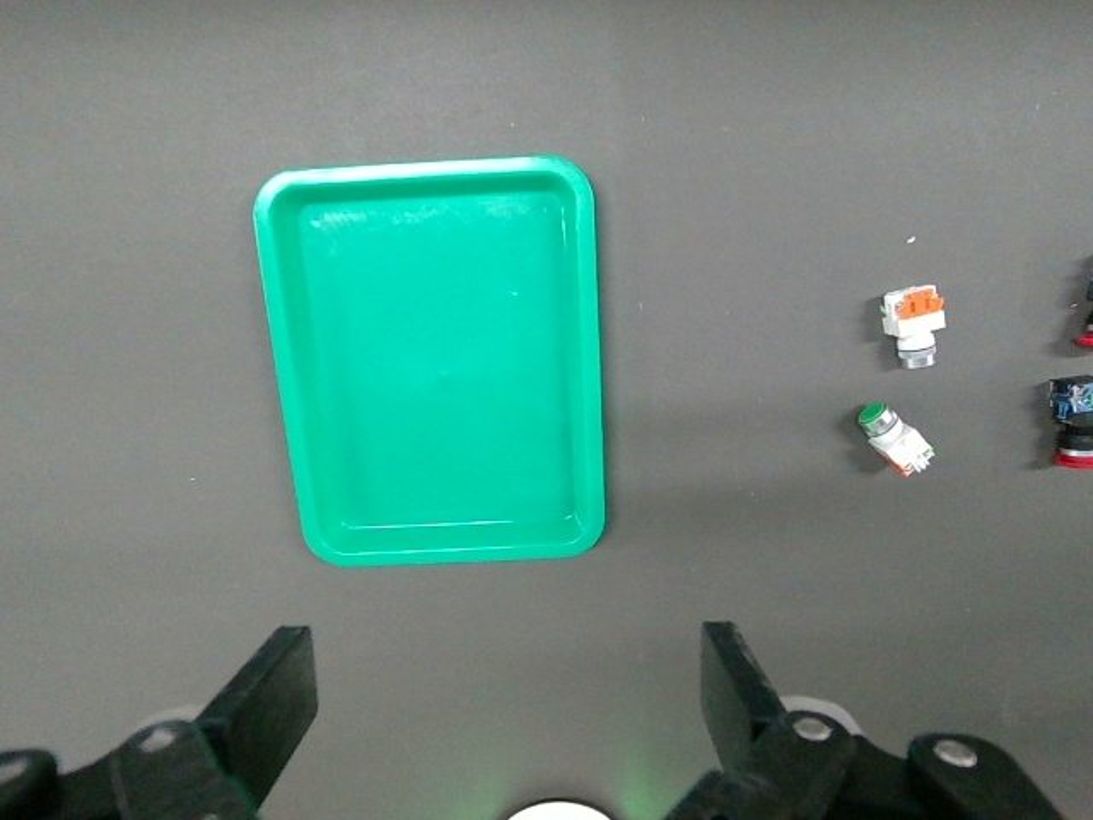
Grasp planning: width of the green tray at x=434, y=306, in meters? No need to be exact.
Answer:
0.26 meters.
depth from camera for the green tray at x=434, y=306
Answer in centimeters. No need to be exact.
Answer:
55 centimeters.
